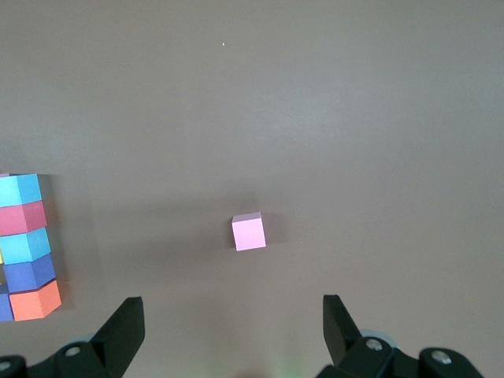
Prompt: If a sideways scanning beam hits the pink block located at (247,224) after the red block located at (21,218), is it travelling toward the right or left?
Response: Right.

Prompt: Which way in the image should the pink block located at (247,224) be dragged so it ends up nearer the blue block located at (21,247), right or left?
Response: Left.

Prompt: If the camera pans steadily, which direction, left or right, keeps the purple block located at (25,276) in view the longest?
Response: Left.

